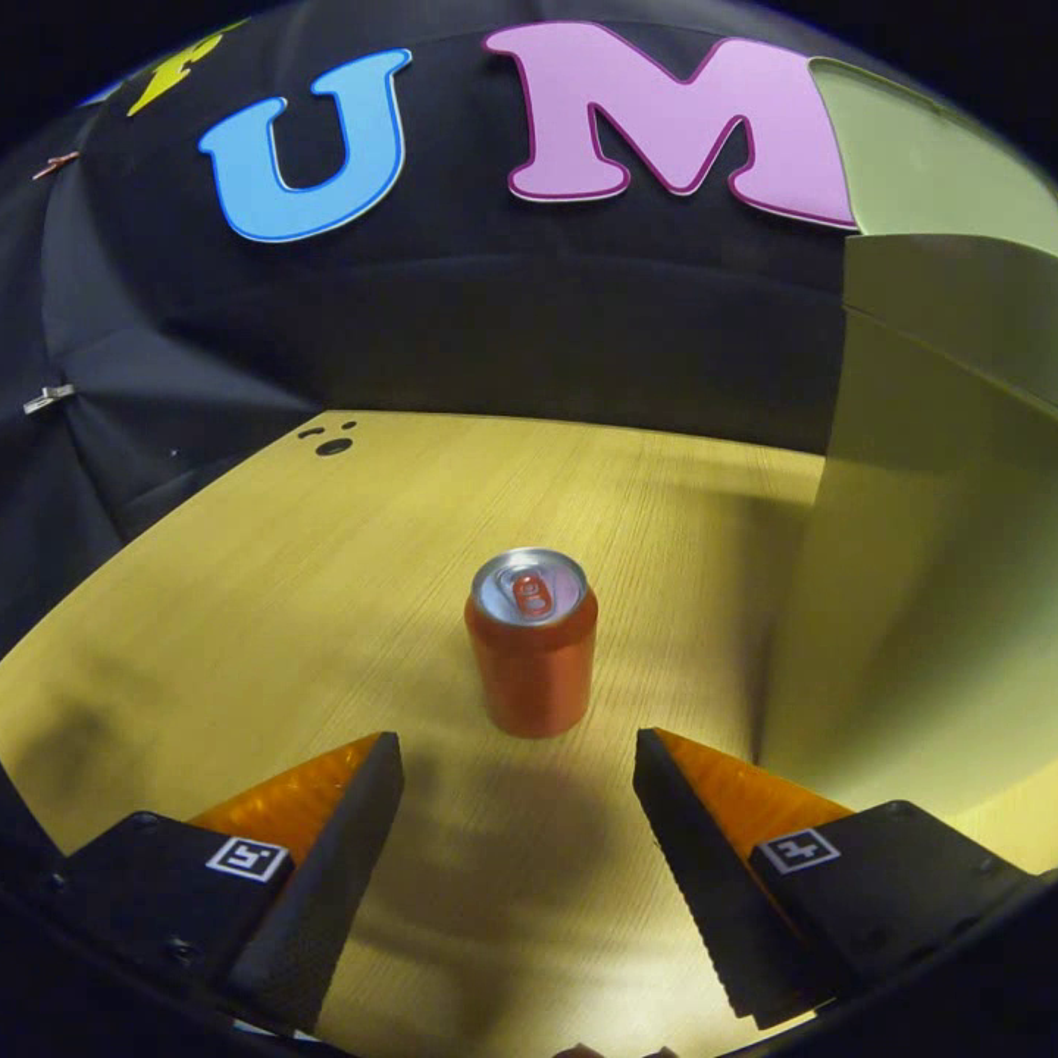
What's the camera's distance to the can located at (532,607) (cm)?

Estimated at 20.6 centimetres.

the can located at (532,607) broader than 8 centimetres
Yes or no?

No

